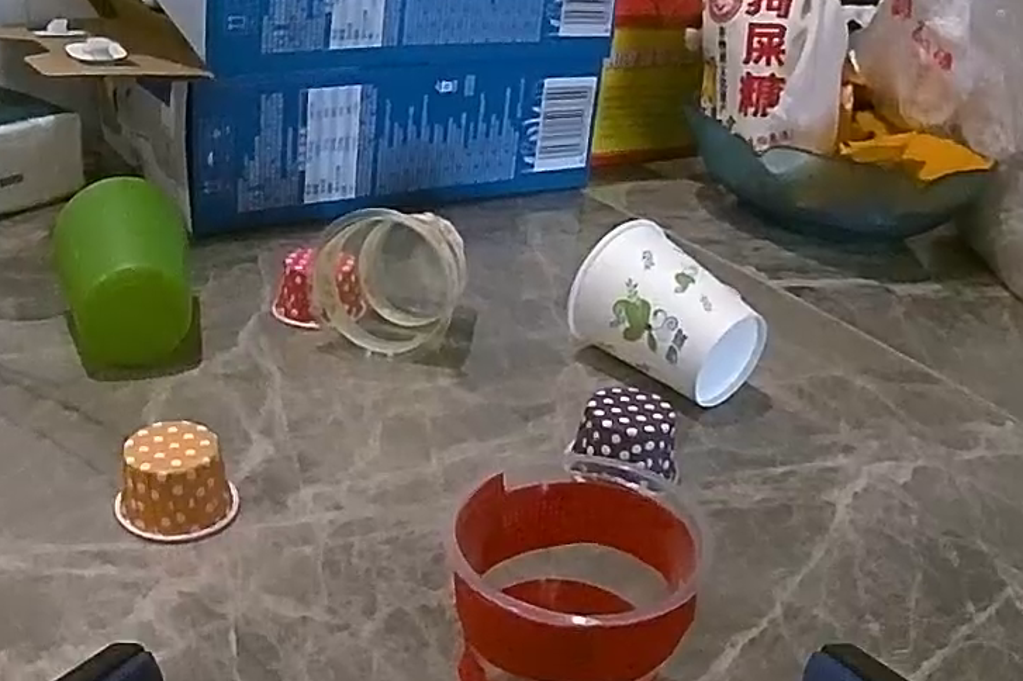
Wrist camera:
approx. length of the white paper cup at (639,303)	9.6 cm
width of the orange dotted cup at (179,494) in scene	4.0 cm
estimated 3D distance, the orange dotted cup at (179,494) to the white paper cup at (639,303)	22.9 cm
the orange dotted cup at (179,494) depth	37.0 cm
the white paper cup at (639,303) width across	5.8 cm
